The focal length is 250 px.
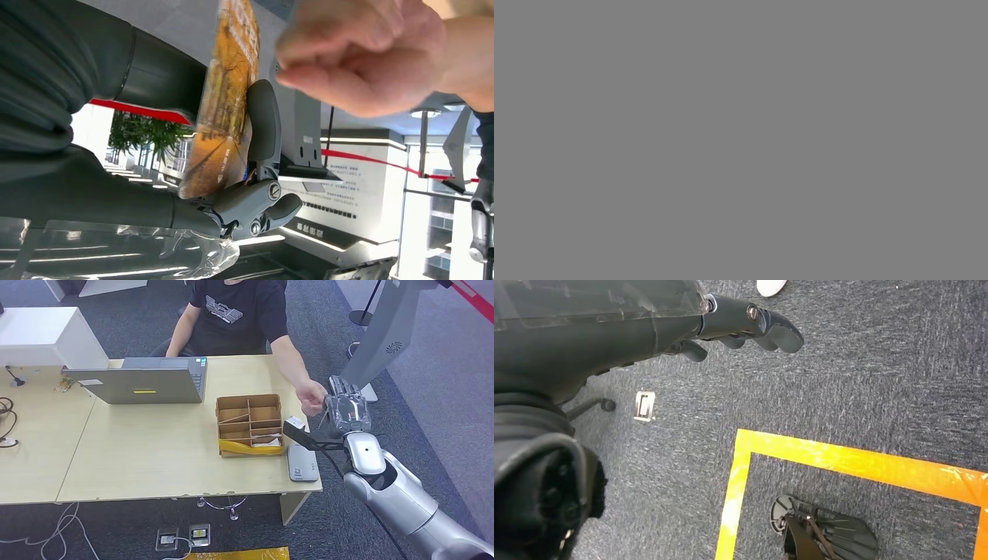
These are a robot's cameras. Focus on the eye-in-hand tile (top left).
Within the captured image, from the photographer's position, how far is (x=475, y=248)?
1563mm

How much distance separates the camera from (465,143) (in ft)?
10.034
